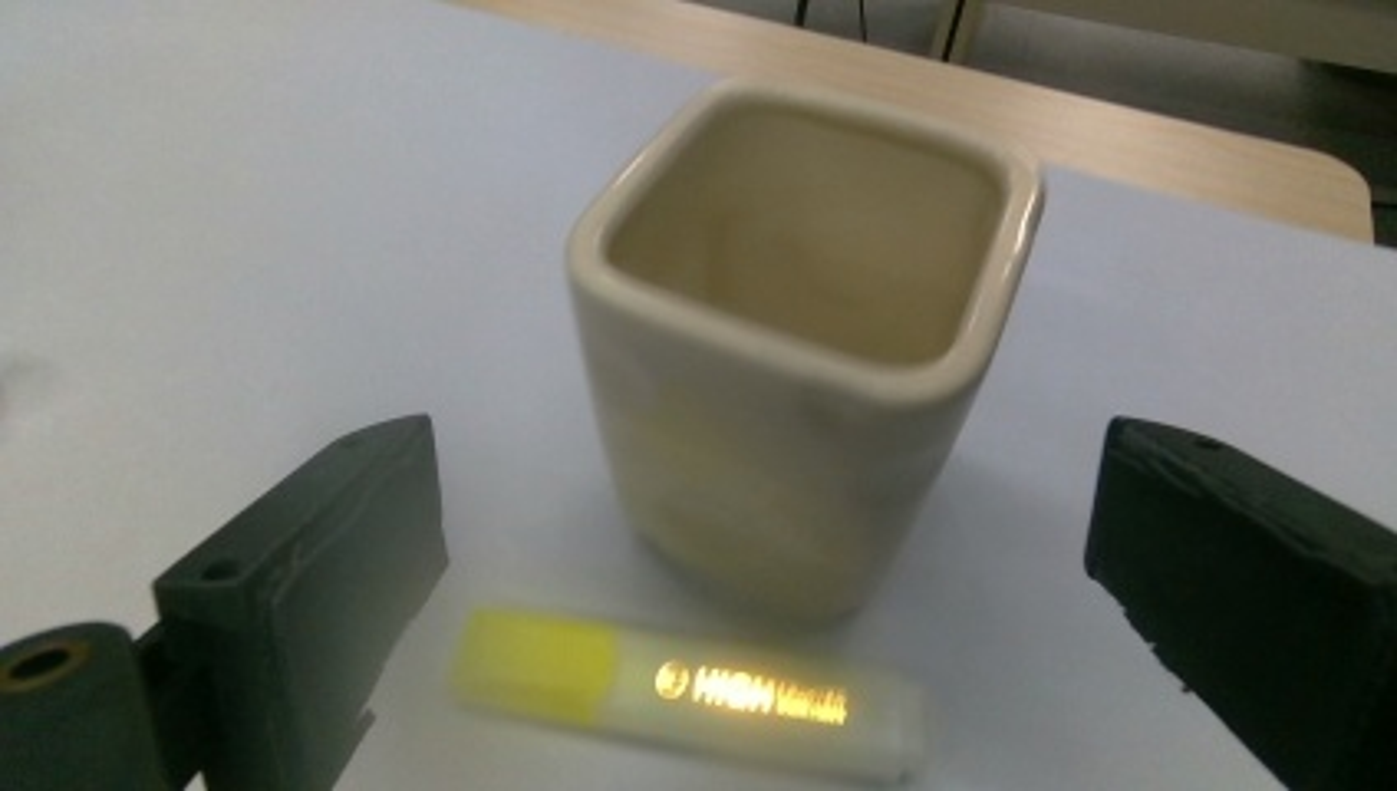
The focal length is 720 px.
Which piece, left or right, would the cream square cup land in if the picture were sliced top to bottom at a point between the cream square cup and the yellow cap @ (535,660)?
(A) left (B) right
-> B
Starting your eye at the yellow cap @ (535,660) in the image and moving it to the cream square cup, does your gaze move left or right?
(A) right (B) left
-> A
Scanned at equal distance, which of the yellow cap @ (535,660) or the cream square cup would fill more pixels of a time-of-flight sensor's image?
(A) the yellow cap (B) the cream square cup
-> B
